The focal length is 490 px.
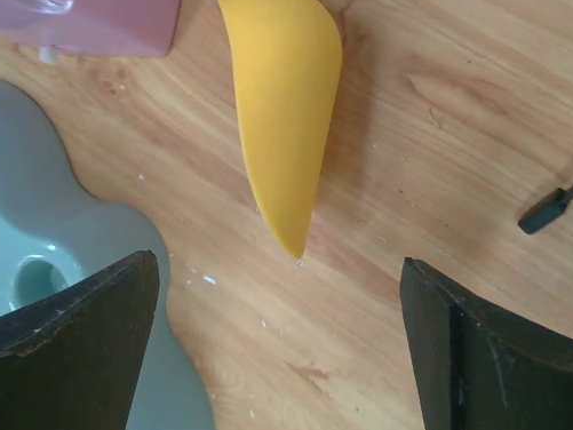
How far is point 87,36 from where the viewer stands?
9.33 inches

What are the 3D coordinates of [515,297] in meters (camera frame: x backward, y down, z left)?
(-0.222, 0.038, -0.105)

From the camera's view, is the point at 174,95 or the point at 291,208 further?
the point at 174,95

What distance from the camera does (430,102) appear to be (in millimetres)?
223

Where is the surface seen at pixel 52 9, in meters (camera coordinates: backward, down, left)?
(-0.208, -0.087, 0.100)

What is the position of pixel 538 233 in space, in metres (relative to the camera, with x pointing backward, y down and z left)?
(-0.216, 0.008, -0.112)

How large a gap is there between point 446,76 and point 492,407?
0.175m

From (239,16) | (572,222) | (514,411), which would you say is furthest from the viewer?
(572,222)

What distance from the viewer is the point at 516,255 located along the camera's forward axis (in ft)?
0.721

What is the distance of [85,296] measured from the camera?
0.113 metres

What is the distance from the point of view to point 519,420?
0.222 feet

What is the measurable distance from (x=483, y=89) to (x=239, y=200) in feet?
0.430

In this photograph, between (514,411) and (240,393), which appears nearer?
(514,411)

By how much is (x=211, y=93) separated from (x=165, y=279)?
0.107 metres

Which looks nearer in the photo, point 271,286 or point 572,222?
point 572,222

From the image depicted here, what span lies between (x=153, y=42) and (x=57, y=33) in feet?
0.149

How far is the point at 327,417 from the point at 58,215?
18.1 centimetres

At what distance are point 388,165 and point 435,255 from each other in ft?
0.159

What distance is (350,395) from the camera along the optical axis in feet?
0.838

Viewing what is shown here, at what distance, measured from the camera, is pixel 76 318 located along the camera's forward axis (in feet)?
0.326

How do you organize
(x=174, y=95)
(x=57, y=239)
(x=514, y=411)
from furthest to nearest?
(x=174, y=95), (x=57, y=239), (x=514, y=411)

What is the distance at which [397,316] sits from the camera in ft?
0.794

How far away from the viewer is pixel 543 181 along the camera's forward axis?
8.34 inches
